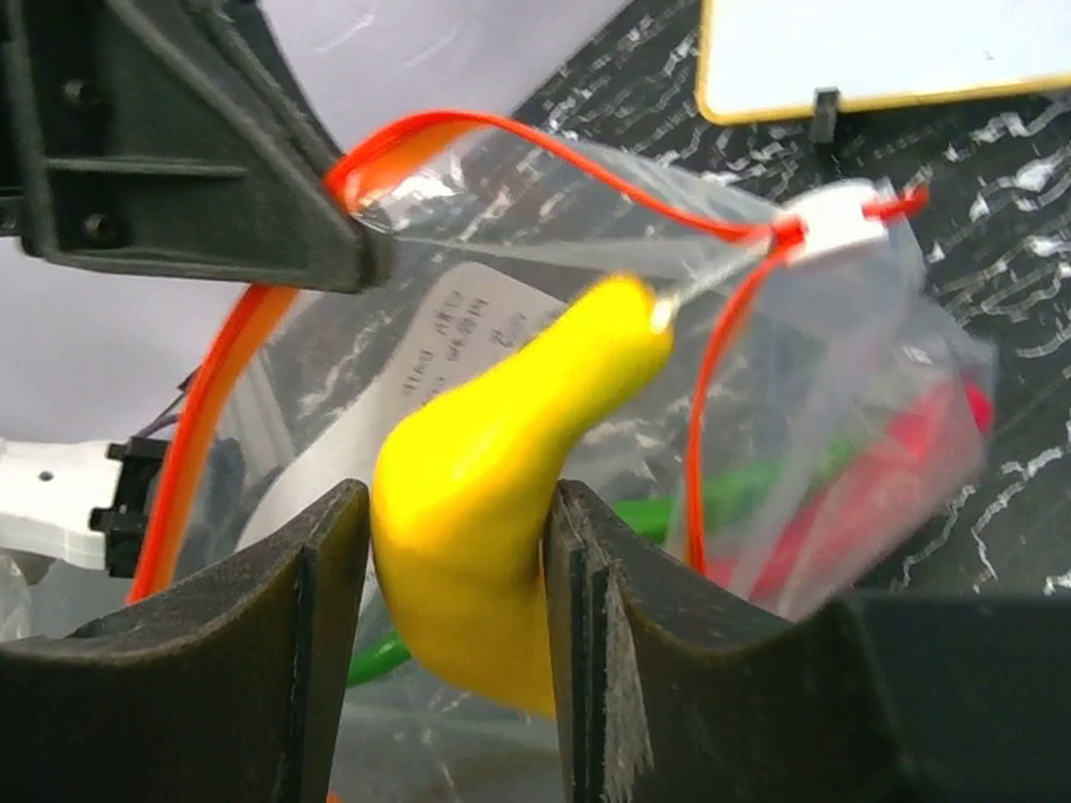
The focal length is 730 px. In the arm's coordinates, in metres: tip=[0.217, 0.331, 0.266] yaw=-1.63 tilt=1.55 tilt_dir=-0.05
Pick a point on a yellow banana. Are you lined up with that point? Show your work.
Yellow banana: pixel (496, 485)
Going straight down, the gripper lands at: (454, 492)
Gap right in the picture ~ 0.019 m
Gap up in the picture ~ -0.013 m
Picture right, in the arm's axes = (cos(yaw), sin(yaw)) = (cos(-1.63), sin(-1.63)) = (-0.059, -0.998)
Picture up, in the arm's axes = (-sin(yaw), cos(yaw)) = (0.998, -0.059)
Move = gap right * picture right + gap up * picture up = 0.019 * (-0.059, -0.998) + (-0.013) * (0.998, -0.059) = (-0.014, -0.018) m
New position = tip + move = (0.217, 0.331) + (-0.014, -0.018) = (0.203, 0.313) m
Length of the move = sqrt((-0.014)**2 + (-0.018)**2) = 0.023 m
Lined up (within 0.02 m)? 0.023 >= 0.02, so no
